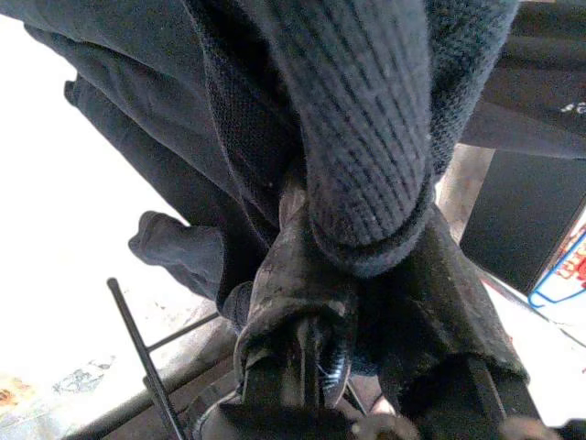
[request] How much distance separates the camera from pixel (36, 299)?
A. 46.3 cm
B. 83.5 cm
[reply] B
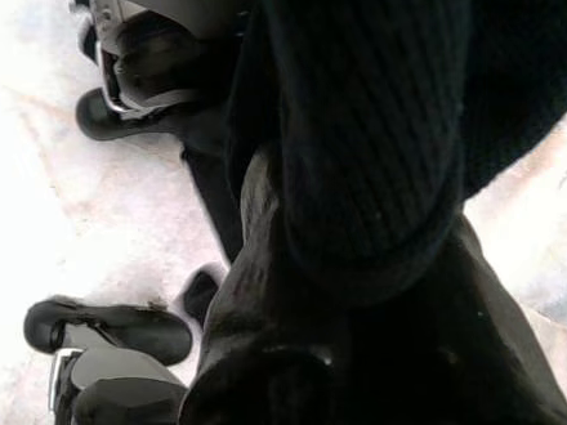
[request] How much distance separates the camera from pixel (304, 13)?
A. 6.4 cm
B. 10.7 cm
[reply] A
